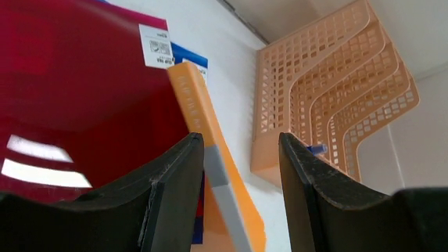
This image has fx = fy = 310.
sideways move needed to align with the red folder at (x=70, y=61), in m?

Left: 0.212 metres.

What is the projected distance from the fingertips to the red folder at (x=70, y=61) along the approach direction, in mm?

189 millimetres.

